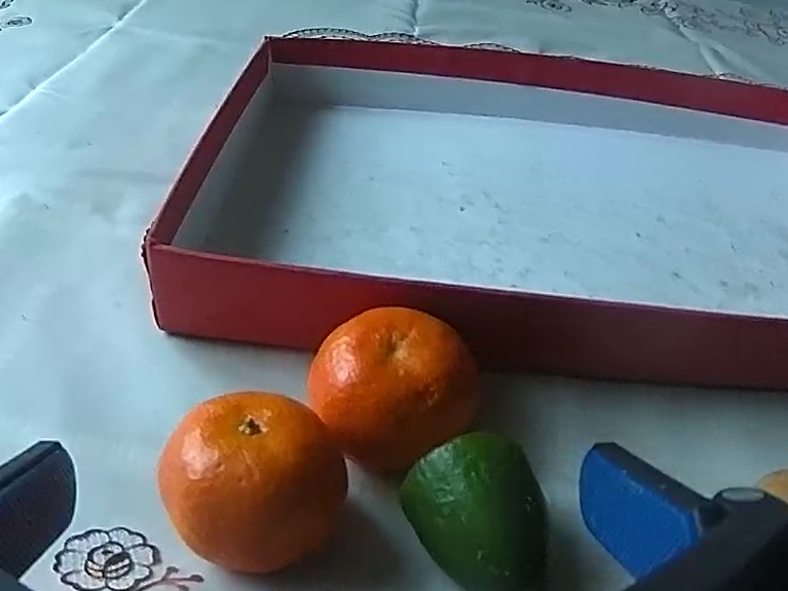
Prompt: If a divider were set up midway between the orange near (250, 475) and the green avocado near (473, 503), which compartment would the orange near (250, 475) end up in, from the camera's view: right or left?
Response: Left.

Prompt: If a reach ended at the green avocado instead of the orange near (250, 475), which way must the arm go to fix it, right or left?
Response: Left.

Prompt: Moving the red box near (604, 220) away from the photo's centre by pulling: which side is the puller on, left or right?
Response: Right.

